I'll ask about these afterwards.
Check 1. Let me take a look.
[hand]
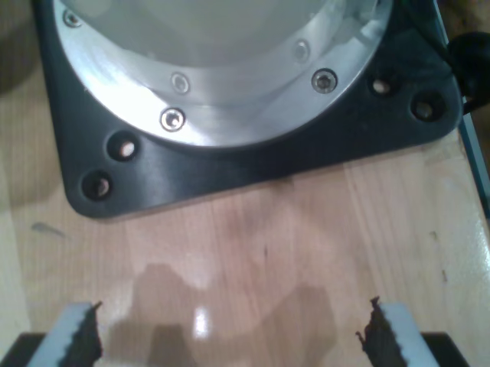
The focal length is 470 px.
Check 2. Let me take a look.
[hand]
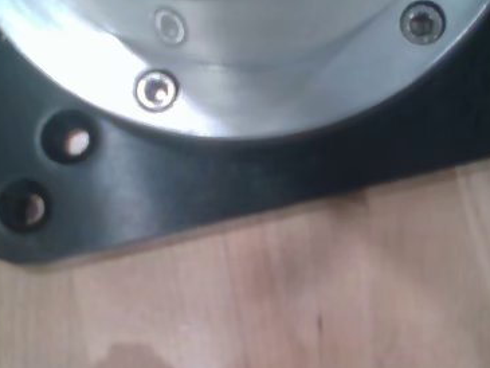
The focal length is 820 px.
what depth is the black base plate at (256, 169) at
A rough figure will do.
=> Maybe 168 millimeters.
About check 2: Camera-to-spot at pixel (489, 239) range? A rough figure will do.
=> Roughly 164 millimeters.
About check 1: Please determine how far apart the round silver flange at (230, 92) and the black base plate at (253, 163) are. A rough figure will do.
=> Just about 27 millimeters.
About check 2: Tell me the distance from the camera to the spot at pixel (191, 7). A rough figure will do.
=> The camera is 155 millimeters from the spot at pixel (191, 7).
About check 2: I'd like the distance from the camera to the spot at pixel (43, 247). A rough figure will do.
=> I'd say 172 millimeters.
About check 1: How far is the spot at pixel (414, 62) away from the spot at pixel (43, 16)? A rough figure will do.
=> Somewhere around 140 millimeters.
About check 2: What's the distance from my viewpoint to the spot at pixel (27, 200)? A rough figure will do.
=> Its depth is about 177 millimeters.
